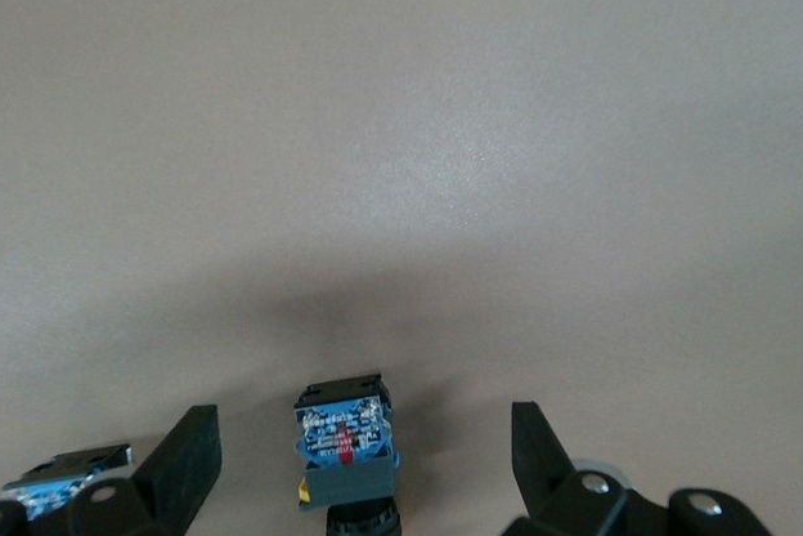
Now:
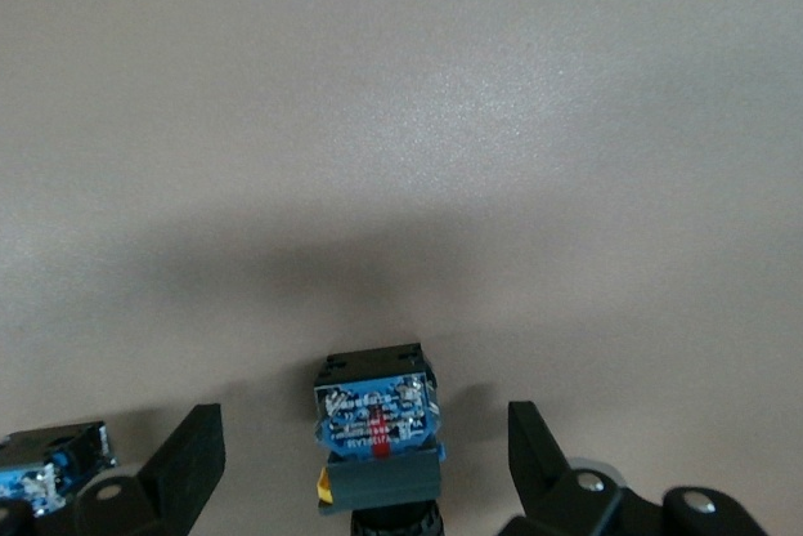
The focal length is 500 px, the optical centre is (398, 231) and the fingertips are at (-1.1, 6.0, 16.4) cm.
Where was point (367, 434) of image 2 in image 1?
[335, 445]
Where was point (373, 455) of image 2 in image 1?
[340, 462]
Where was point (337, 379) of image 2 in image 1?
[312, 402]
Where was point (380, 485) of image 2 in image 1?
[346, 485]
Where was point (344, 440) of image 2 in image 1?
[317, 450]
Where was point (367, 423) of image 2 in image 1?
[335, 436]
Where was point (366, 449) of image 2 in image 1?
[334, 457]
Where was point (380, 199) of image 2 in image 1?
[363, 253]
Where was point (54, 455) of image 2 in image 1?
[93, 469]
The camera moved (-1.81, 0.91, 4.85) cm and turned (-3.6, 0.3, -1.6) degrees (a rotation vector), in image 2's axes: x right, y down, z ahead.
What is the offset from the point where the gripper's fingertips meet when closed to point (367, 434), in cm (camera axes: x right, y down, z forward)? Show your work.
Same point in image 1: (335, 445)
Lens distortion: small
Without the rotation = (335, 445) rotated by (3.6, -0.3, 1.6) degrees = (329, 407)
Parallax in x = 329 - 367 = -38 px
Pixels from centre = 329 - 398 = -69 px
Depth = (focal length * move right - pixels from centre * move ahead) / parallax = (500 * (-1.81) - (-69) * 4.85) / (-38) = (-905 - (-334.65)) / (-38) = -570.35 / (-38) = 15.0 cm
Right of the camera = (x - centre x) * depth / focal length = (367 - 398) * 15.0 / 500 = -0.9 cm
Down from the camera = (y - centre y) * depth / focal length = (434 - 231) * 15.0 / 500 = 6.1 cm
From the fingertips = (right, down, depth) - fingertips = (-0.9, 6.1, 15.0) - (-1.1, 6.0, 16.4) = (0.2, 0.1, -1.4) cm
Between the fingers? yes
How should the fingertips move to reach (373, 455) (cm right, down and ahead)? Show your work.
Same point in image 1: (340, 462)
Lens distortion: small
Without the rotation = (340, 462) rotated by (3.6, -0.3, 1.6) degrees = (333, 423)
Parallax in x = 333 - 373 = -40 px
Pixels from centre = 333 - 398 = -65 px
Depth = (focal length * move right - pixels from centre * move ahead) / parallax = (500 * (-1.81) - (-65) * 4.85) / (-40) = (-905 - (-315.25)) / (-40) = -589.75 / (-40) = 14.7 cm
Right of the camera = (x - centre x) * depth / focal length = (373 - 398) * 14.7 / 500 = -0.7 cm
Down from the camera = (y - centre y) * depth / focal length = (455 - 231) * 14.7 / 500 = 6.6 cm
From the fingertips = (right, down, depth) - fingertips = (-0.7, 6.6, 14.7) - (-1.1, 6.0, 16.4) = (0.4, 0.6, -1.7) cm
Between the fingers? yes
